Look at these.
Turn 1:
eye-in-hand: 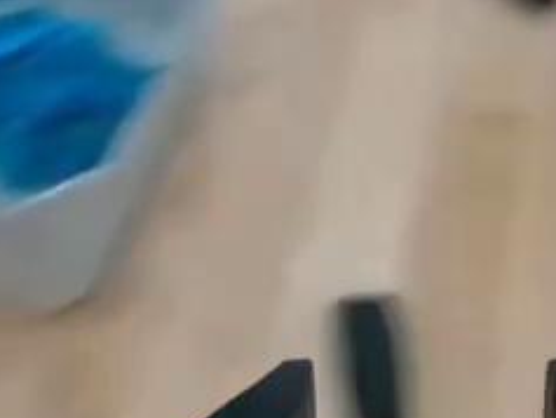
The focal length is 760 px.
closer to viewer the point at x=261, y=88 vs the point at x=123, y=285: The point at x=123, y=285.
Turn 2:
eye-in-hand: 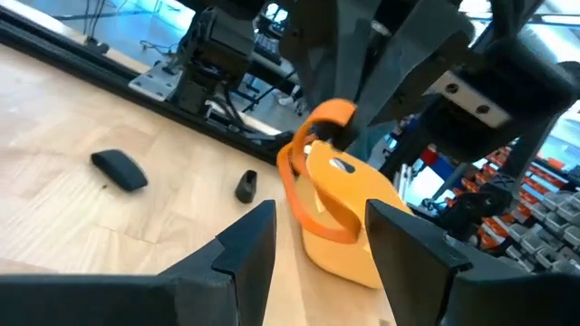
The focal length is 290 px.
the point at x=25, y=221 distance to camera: 20.0 cm.
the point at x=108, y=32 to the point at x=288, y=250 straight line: 355.0 cm.
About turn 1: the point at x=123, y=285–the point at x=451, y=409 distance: 14.5 cm.
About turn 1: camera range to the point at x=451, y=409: 29.9 cm.
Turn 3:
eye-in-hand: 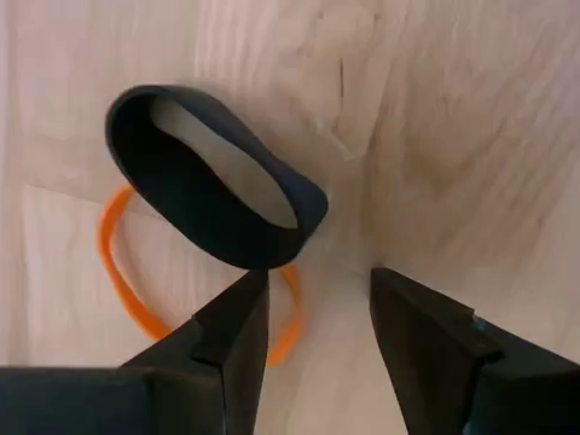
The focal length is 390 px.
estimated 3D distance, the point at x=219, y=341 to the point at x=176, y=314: 6.1 cm.
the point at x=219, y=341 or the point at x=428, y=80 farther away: The point at x=428, y=80.
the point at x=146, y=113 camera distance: 9.7 cm.
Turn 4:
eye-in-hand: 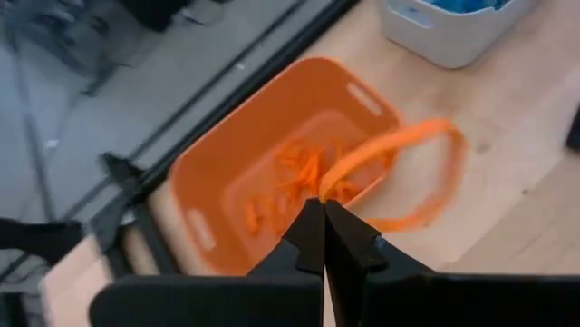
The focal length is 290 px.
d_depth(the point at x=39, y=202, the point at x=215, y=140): 160.1 cm.
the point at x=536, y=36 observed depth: 30.6 cm.
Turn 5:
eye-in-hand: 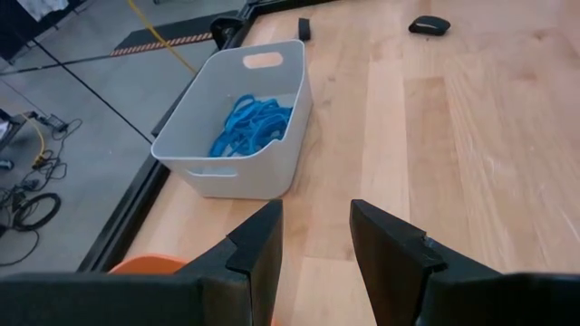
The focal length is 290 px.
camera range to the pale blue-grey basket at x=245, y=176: 28.7 cm.
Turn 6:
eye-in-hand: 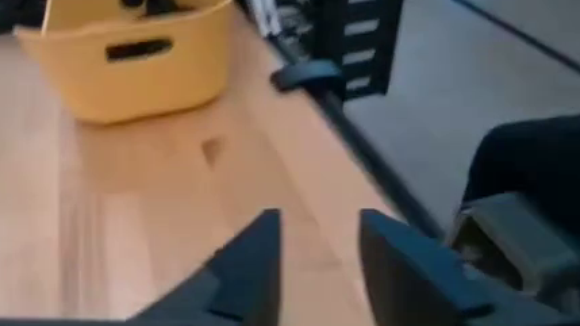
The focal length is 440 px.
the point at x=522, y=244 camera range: 17.4 cm.
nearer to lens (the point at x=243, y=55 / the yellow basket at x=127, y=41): The yellow basket at x=127, y=41.
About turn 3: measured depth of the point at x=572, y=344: 10.8 cm.
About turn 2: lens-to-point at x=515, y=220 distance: 281.5 cm.
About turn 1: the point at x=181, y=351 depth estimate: 30.7 cm.
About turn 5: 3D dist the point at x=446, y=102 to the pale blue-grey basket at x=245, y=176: 25.0 cm.
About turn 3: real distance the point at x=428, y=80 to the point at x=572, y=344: 8.2 cm.
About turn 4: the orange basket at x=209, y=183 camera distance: 32.9 cm.
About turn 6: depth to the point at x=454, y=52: 202.4 cm.
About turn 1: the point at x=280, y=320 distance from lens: 31.9 cm.
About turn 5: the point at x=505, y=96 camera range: 32.4 cm.
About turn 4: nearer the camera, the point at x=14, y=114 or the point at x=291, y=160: The point at x=291, y=160.
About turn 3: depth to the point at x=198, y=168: 10.1 cm.
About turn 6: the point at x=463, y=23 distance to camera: 226.1 cm.
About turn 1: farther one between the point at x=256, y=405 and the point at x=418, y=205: The point at x=418, y=205.
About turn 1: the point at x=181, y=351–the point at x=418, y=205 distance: 13.4 cm.
